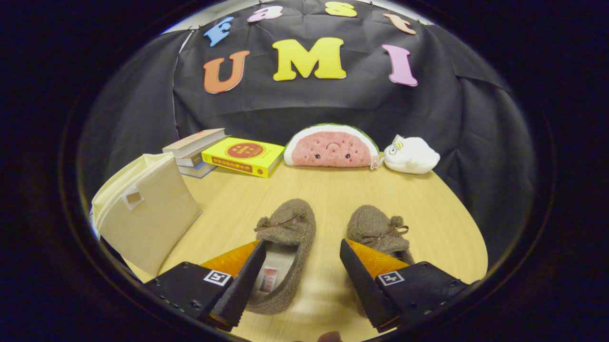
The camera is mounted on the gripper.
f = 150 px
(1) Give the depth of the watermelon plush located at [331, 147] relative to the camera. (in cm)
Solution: Looks like 45.2 cm.
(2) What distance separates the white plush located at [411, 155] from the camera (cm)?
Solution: Looks like 39.0 cm.
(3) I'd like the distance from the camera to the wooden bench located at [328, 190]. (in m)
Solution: About 0.391 m from the camera.
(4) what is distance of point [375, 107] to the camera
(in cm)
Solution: 63.6 cm from the camera.
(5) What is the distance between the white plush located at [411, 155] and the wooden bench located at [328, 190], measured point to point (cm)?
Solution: Estimated: 28.8 cm.
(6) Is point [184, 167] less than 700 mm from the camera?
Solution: Yes.
